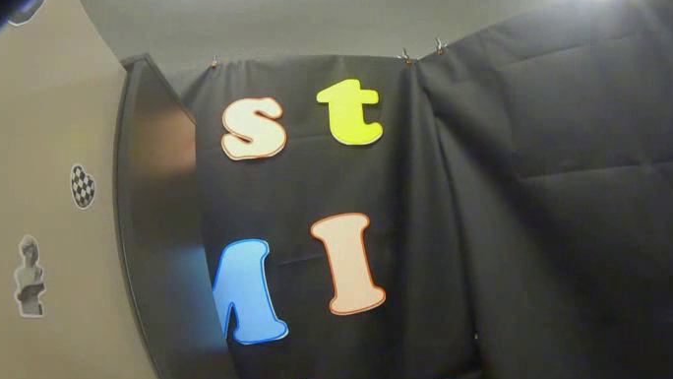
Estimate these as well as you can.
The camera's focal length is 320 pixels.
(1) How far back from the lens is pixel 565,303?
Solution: 36.1 cm
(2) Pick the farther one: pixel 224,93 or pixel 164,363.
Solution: Pixel 224,93
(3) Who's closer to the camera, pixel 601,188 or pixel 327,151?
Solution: Pixel 601,188
